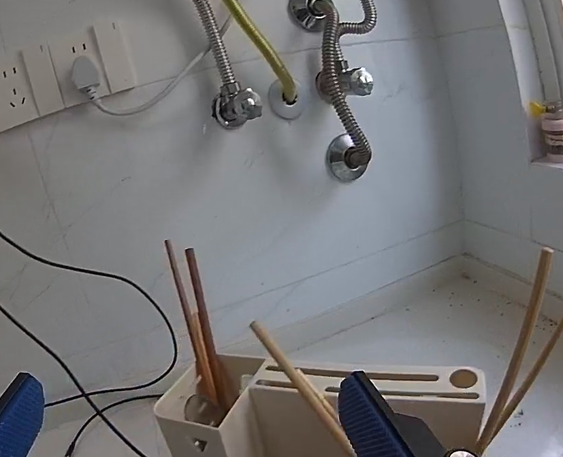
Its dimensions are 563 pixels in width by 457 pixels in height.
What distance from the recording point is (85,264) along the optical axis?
1.530 ft

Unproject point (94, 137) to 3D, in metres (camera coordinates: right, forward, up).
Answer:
(-0.210, 0.440, 0.109)

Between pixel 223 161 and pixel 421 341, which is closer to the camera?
pixel 223 161

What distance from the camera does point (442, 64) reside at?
600 mm

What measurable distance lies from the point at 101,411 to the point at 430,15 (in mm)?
768

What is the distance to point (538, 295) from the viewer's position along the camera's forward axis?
0.606ft

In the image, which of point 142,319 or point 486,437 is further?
point 142,319

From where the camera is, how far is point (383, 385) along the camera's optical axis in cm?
24.2

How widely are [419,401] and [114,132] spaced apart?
0.413 meters

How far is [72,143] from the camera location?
0.432 metres

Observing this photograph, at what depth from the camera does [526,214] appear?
1.780 feet

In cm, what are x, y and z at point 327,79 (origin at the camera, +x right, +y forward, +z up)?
(5.8, 45.4, 16.8)

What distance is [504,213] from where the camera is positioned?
1.921 ft

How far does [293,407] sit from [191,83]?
37.6 cm

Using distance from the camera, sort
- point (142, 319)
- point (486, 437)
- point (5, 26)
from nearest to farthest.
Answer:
1. point (486, 437)
2. point (5, 26)
3. point (142, 319)

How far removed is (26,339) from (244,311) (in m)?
0.297

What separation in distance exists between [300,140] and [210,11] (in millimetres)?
198

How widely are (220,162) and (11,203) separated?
25.9 centimetres

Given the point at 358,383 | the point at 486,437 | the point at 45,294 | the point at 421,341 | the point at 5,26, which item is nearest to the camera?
the point at 358,383

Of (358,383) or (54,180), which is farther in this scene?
(54,180)

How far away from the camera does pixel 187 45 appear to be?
45.6 centimetres

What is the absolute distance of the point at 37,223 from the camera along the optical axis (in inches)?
17.09

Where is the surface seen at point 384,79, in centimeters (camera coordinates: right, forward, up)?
(15.5, 56.6, 21.2)
